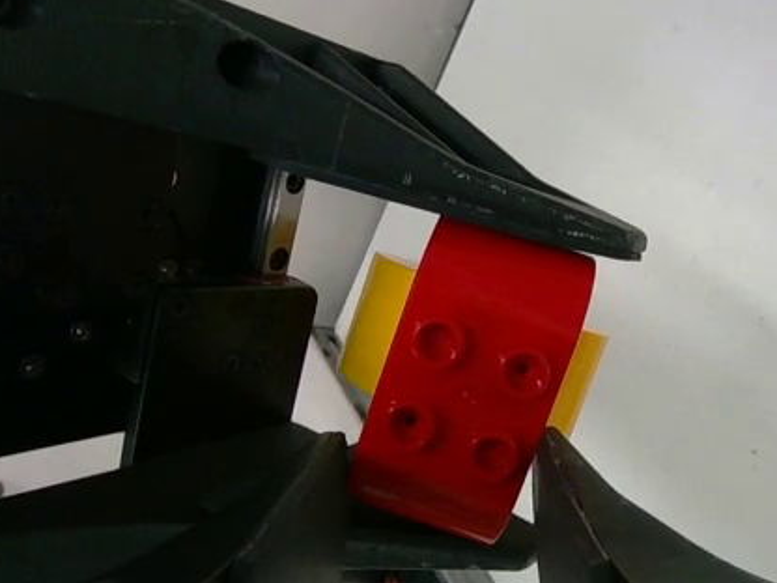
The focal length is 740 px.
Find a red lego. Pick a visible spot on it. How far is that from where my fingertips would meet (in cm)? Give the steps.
Where the fingertips would meet: at (442, 444), depth ≈ 14.9 cm
Red lego: at (492, 320), depth ≈ 13.4 cm
Ahead = object depth - fingertip depth = 13.4 - 14.9 = -1.5 cm
Right of the fingertips ≈ 0.9 cm
Down from the fingertips ≈ -2.4 cm
Straight-line distance = √(ahead² + right² + down²) = √((-1.5)² + 0.9² + (-2.4)²) = 3.0 cm
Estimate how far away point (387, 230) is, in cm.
74.2
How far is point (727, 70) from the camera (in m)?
0.45
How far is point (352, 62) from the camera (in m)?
0.17
